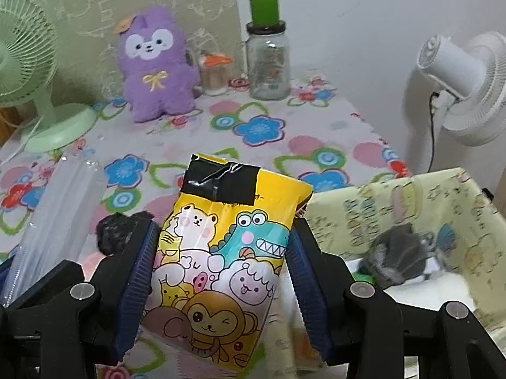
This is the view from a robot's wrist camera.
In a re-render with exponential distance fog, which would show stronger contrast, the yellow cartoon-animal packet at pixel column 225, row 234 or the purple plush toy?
the yellow cartoon-animal packet

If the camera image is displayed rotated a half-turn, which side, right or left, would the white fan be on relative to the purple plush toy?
left

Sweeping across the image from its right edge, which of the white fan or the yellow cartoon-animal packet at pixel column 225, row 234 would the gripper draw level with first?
the white fan

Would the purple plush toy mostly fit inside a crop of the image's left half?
yes

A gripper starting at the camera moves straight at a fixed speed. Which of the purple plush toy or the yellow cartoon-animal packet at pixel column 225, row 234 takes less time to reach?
the yellow cartoon-animal packet

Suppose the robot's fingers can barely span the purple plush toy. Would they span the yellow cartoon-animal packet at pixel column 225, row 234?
yes

